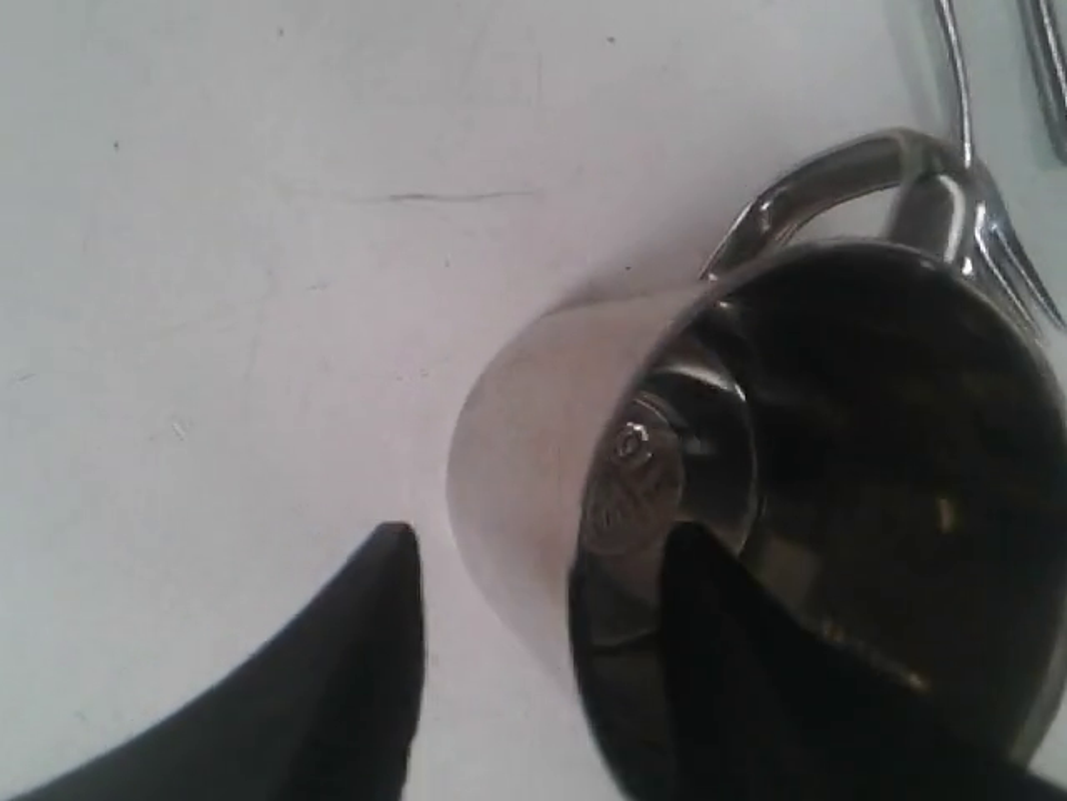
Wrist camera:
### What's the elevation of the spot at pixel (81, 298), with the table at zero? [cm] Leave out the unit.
0.0

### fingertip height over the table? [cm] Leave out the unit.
5.0

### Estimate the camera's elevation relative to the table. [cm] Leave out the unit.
16.3

